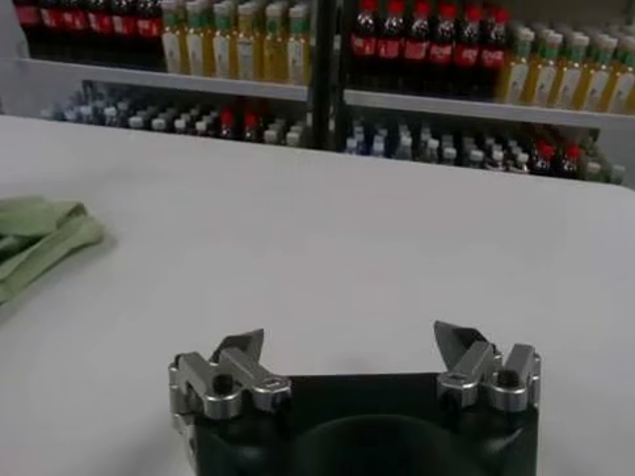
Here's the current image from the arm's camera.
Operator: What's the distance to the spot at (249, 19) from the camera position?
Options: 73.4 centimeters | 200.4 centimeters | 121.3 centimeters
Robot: 121.3 centimeters
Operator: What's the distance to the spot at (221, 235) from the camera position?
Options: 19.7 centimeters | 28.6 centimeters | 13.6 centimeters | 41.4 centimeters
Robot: 41.4 centimeters
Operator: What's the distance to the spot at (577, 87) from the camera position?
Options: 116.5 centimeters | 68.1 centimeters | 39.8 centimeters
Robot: 116.5 centimeters
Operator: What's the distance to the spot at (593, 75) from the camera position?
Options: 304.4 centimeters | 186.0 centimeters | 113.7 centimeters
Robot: 113.7 centimeters
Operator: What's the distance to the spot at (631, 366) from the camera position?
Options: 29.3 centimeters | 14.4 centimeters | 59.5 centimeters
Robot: 29.3 centimeters
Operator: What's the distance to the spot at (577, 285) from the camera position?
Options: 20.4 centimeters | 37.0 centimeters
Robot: 37.0 centimeters
